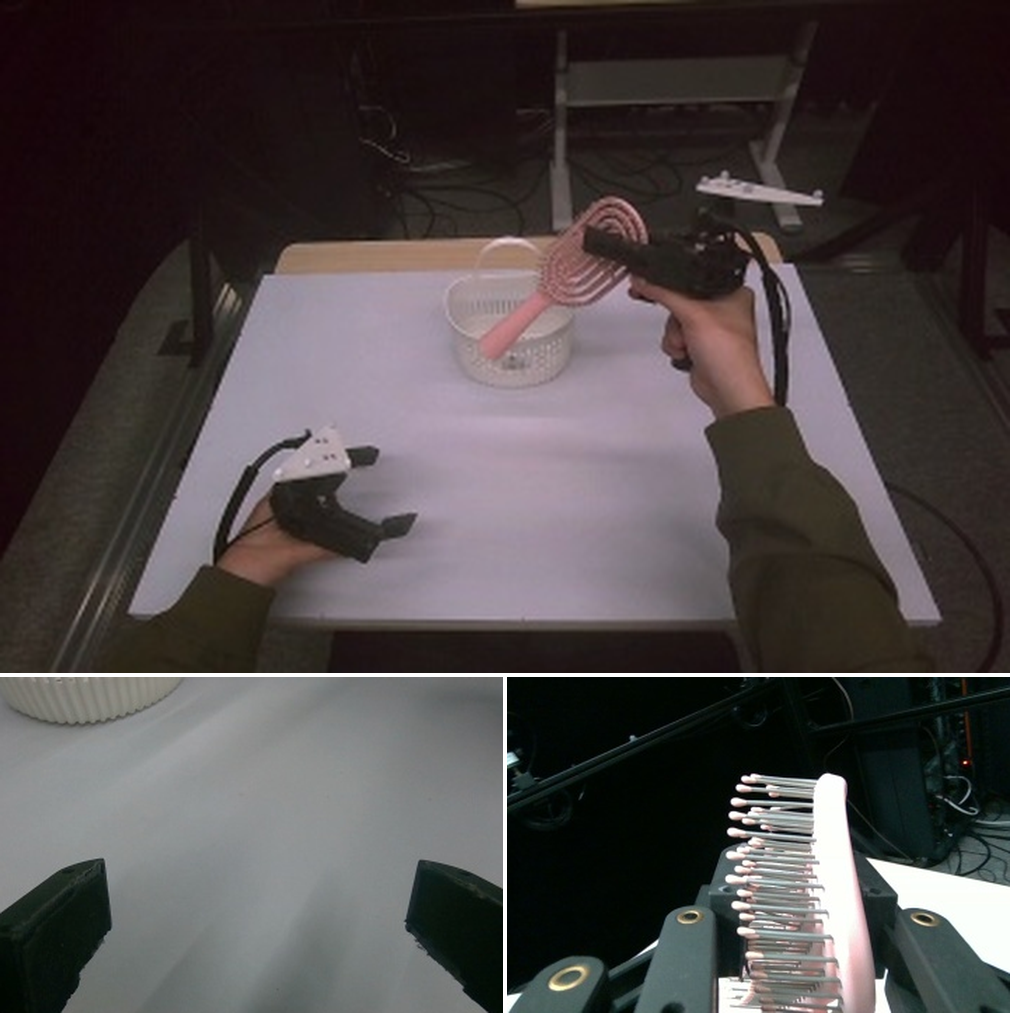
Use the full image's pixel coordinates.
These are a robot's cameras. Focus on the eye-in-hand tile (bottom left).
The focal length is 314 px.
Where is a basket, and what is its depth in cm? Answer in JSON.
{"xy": [87, 699], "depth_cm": 20.5}
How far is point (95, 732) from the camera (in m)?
0.220
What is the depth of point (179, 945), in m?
0.135
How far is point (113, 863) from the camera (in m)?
0.158
